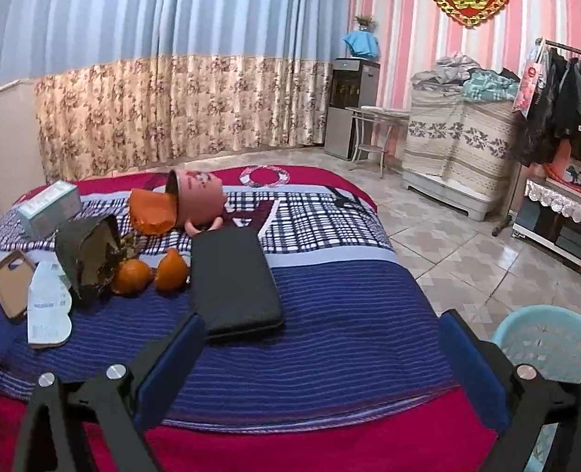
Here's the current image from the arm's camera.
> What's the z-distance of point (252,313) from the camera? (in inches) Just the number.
9.0
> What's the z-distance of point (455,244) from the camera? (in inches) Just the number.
53.5
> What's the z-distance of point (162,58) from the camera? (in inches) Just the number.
71.0
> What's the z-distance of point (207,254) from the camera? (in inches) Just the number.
11.6
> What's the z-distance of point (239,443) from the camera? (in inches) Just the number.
5.6
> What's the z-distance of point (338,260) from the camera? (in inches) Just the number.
12.1
